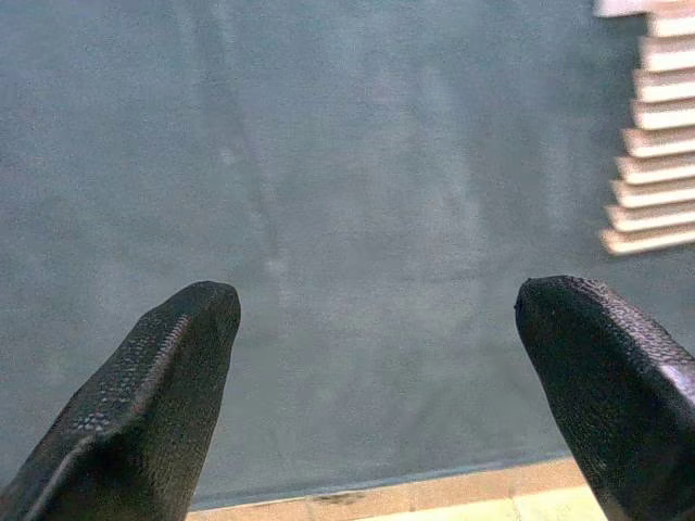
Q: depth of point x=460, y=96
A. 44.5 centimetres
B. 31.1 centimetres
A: A.
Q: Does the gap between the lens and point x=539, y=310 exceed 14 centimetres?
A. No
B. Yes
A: A.
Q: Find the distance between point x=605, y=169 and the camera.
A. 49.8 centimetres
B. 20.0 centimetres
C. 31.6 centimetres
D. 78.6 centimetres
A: A.
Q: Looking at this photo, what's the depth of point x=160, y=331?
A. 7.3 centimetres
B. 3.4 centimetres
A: A.
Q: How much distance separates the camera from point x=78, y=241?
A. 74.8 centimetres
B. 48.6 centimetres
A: B.
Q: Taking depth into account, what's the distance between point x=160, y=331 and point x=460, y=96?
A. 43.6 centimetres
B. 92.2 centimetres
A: A.
